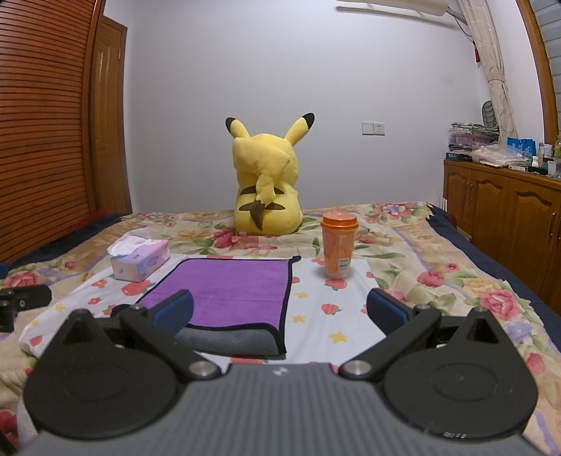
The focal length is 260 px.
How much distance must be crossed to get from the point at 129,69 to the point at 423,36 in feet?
7.910

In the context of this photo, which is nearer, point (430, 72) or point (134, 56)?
point (430, 72)

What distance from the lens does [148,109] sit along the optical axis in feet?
5.802

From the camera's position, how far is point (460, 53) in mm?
1383

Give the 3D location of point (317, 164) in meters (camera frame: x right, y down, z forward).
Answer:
(0.261, -0.447, 1.809)

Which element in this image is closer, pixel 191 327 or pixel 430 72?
pixel 191 327

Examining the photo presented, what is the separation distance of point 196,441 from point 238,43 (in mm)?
2105

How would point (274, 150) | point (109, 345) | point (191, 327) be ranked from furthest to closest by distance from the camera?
1. point (274, 150)
2. point (191, 327)
3. point (109, 345)

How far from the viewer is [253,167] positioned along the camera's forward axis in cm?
82.9

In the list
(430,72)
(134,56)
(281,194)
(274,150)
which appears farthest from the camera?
(134,56)

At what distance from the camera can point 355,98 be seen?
1.643 metres

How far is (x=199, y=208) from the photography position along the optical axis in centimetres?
197.7

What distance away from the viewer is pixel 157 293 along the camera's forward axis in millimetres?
494

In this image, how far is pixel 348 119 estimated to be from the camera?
5.564 ft

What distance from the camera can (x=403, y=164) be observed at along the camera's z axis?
1742 mm

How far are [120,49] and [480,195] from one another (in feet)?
9.489

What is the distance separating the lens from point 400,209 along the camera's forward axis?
1065 millimetres

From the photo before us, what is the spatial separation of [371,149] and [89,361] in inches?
75.72

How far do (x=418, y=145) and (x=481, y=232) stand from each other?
0.795 metres

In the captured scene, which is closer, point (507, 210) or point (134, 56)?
point (507, 210)

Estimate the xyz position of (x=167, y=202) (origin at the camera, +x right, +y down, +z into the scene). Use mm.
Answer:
(-914, -203, 1987)

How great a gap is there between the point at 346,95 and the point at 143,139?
5.230 feet

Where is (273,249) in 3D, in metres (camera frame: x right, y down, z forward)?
(-0.020, 0.064, 0.774)
